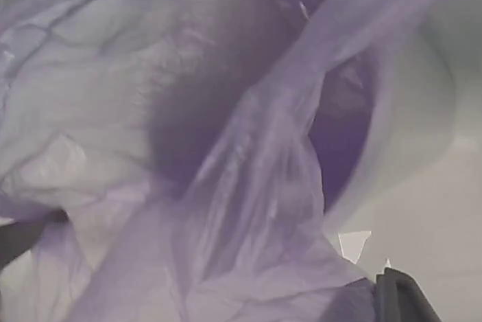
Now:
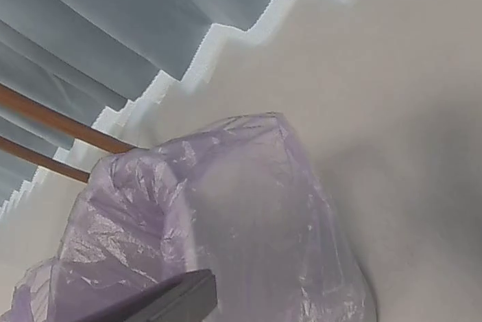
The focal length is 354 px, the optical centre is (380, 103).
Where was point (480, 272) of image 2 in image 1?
out of view
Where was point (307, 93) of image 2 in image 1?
out of view
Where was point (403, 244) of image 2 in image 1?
[474, 28]
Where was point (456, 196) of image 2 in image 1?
out of view
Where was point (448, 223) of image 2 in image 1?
out of view
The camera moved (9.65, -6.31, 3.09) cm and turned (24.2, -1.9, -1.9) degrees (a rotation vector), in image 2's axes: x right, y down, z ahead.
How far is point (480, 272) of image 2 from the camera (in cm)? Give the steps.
Match in image 1: out of view, so can't triangulate
Estimated depth ≈ 31.4 cm
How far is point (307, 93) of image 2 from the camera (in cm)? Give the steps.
Match in image 1: out of view, so can't triangulate
Estimated depth ≈ 53.2 cm
